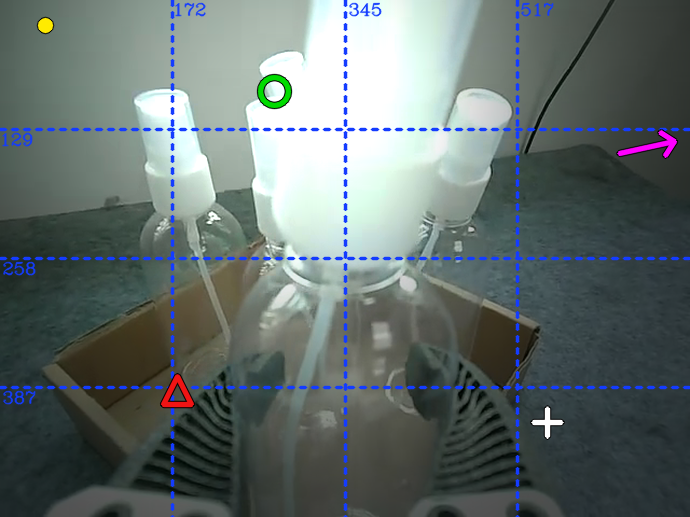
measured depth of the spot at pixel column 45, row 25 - 31.2 centimetres
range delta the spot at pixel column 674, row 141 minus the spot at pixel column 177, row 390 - 32.3 centimetres
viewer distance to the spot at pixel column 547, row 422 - 22.8 centimetres
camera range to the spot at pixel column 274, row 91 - 18.9 centimetres
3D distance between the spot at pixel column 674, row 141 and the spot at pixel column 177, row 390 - 59.0 centimetres
